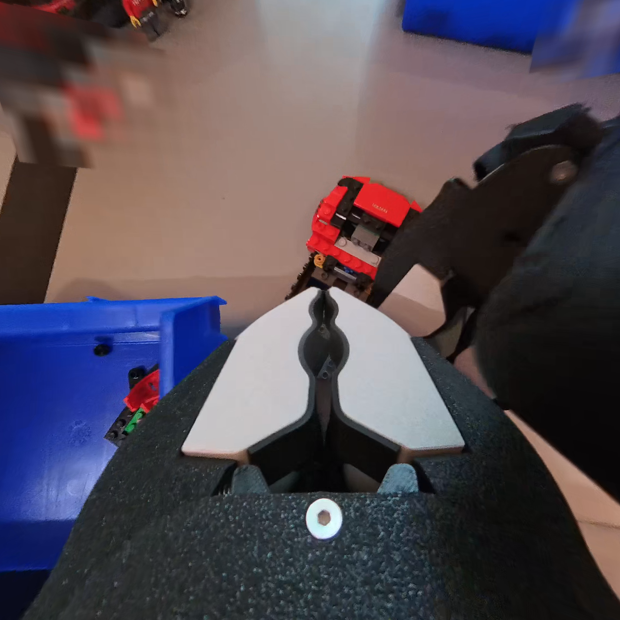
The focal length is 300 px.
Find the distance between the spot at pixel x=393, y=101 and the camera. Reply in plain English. Looks like 225 mm.
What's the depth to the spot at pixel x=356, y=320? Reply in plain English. That's 103 mm.
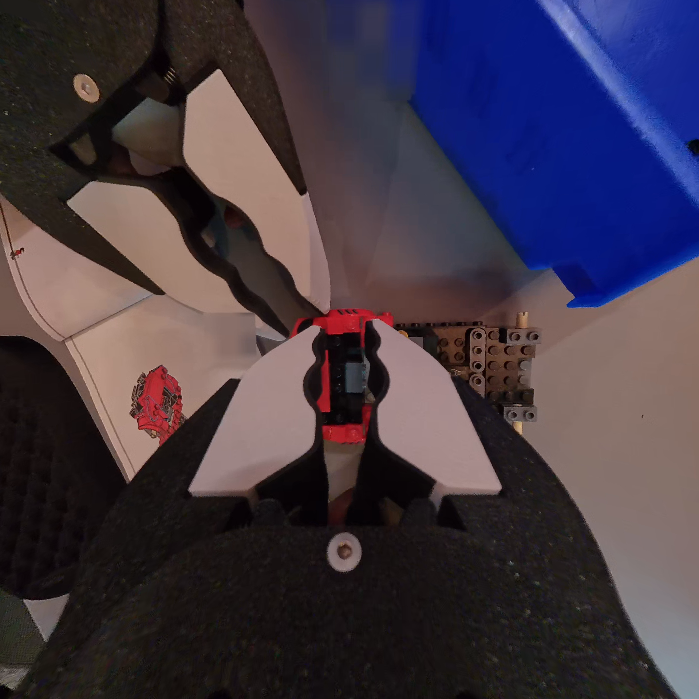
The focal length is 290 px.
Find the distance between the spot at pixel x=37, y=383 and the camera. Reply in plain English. Looks like 194 mm.
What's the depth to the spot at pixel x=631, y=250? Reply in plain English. That's 75 mm.
